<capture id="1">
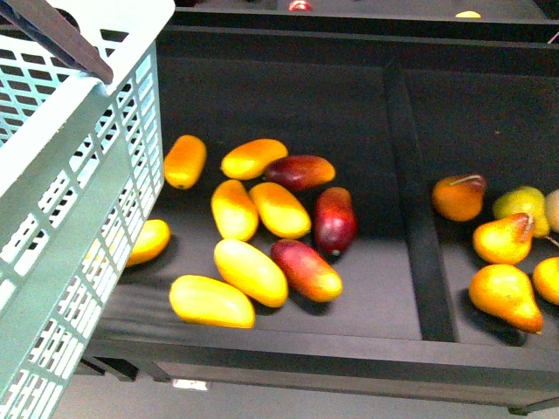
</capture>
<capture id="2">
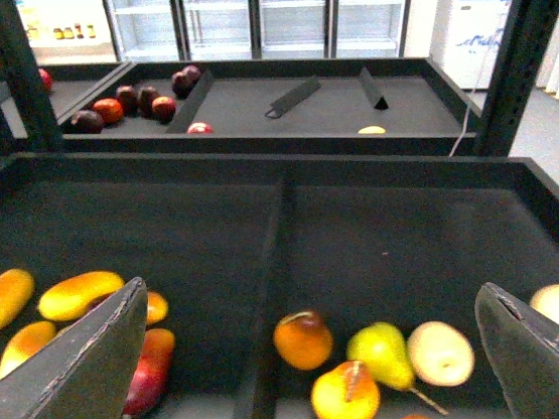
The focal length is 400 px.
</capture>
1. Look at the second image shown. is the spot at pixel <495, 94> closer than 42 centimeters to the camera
No
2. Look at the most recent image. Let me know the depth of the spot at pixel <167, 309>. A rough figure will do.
61 centimeters
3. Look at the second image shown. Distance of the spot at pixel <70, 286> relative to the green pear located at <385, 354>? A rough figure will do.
47 centimeters
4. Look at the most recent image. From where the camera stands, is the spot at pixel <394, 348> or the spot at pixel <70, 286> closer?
The spot at pixel <394, 348>
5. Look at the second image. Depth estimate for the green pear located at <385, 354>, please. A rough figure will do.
50 centimeters
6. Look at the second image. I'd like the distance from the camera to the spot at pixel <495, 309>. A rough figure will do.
9 centimeters
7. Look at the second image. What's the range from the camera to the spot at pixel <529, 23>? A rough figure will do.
74 centimeters
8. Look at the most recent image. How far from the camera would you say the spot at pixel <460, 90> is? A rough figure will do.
123 centimeters
